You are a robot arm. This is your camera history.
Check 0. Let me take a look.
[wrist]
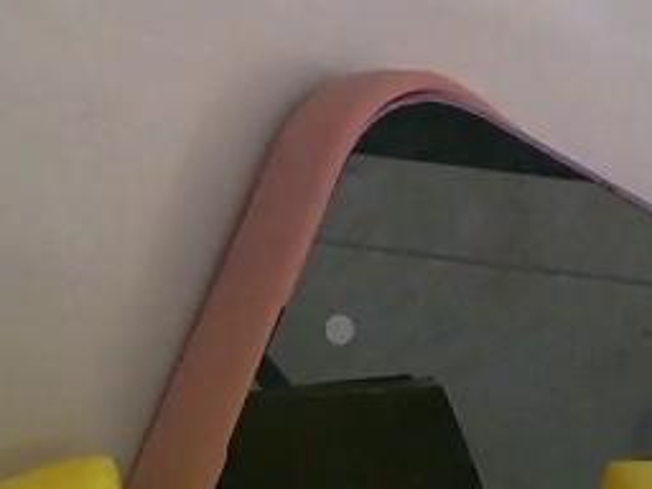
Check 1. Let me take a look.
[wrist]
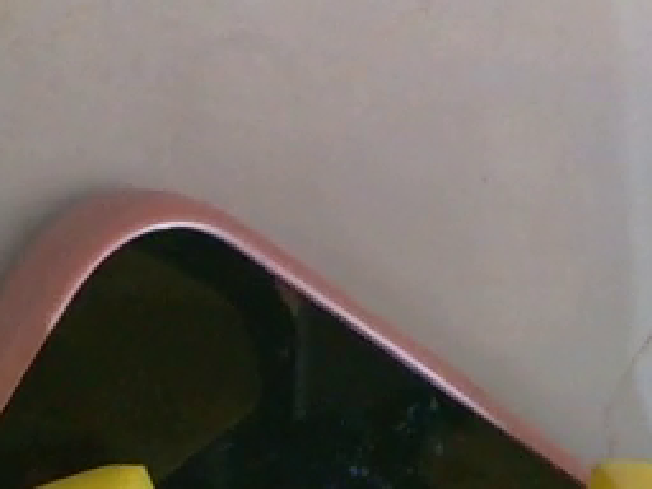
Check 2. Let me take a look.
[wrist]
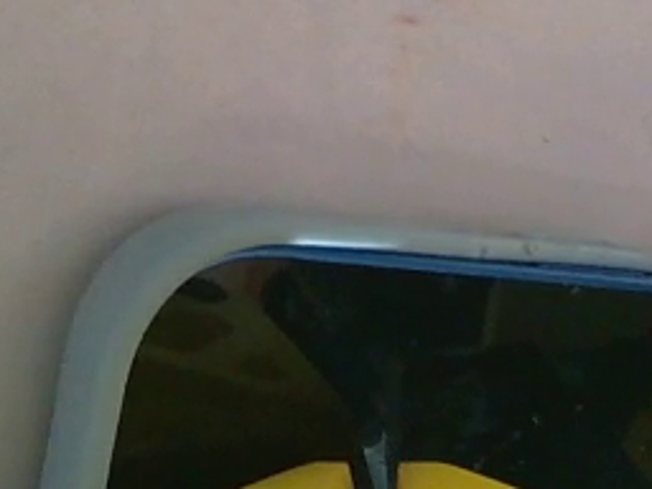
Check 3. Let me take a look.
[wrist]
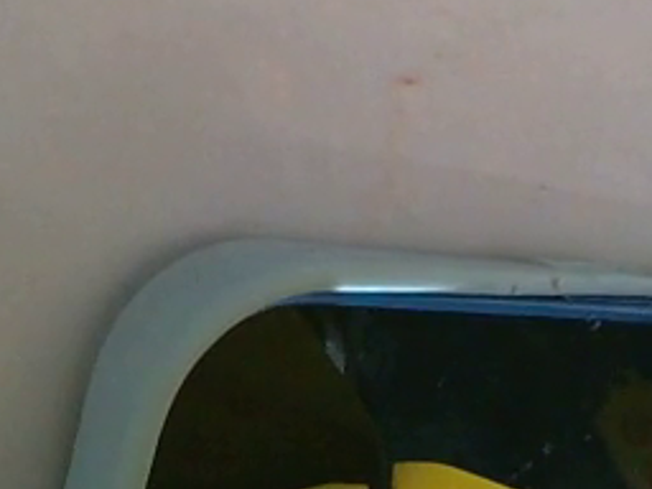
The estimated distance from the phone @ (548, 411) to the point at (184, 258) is two inches.
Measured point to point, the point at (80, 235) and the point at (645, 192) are three inches apart.
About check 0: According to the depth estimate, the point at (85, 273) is four inches from the camera.
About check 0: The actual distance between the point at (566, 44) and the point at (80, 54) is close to three inches.
